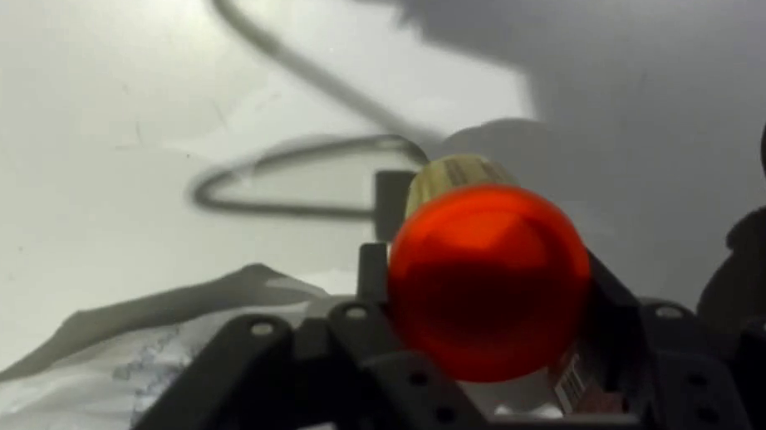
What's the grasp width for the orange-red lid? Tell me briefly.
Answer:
Maybe 0.048 metres.
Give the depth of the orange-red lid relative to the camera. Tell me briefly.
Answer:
Depth: 0.146 metres.
